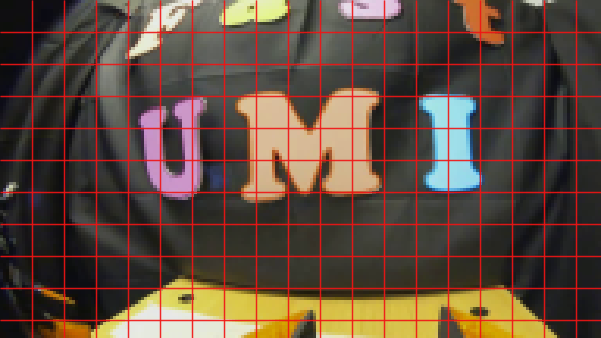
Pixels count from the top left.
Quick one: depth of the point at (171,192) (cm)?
71
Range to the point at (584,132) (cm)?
37
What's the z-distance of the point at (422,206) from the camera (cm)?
56
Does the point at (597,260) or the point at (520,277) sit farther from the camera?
point at (520,277)
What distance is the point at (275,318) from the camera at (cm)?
54
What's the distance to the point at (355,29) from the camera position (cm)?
58
